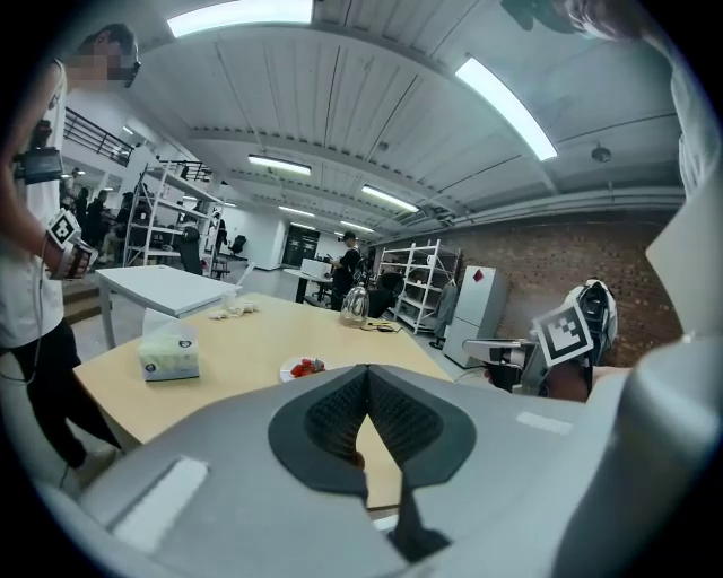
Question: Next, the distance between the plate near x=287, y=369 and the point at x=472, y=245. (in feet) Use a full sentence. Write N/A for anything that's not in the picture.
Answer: As the crow flies, the plate near x=287, y=369 to the point at x=472, y=245 is 11.9 feet.

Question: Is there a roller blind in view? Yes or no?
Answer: no

